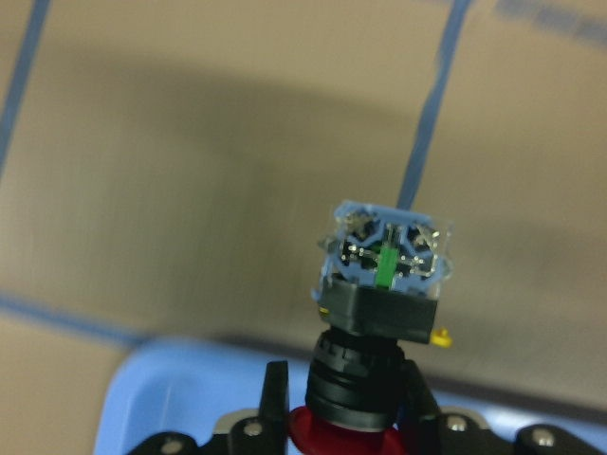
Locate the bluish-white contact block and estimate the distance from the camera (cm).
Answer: <384, 260>, 12.9 cm
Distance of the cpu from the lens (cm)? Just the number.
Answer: Not in this picture
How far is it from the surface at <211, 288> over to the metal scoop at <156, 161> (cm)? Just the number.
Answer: Metal scoop not visible
